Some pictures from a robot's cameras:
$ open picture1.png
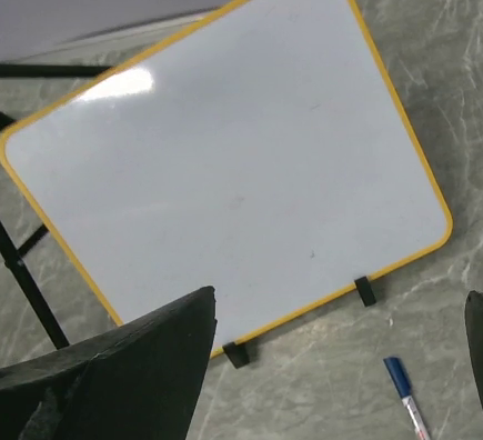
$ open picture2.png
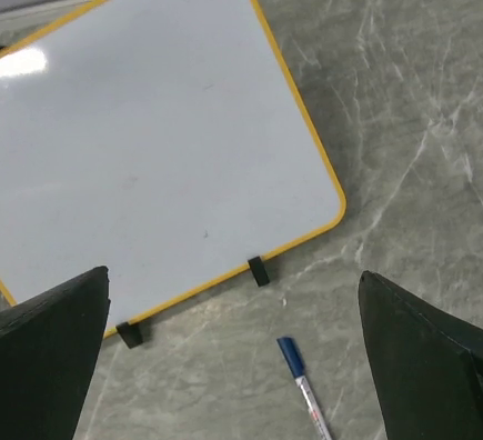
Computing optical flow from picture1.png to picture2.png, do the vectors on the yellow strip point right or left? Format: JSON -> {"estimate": "left"}
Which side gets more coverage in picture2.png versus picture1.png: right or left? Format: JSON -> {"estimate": "right"}
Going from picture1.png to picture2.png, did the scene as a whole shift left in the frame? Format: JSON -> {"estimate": "yes"}
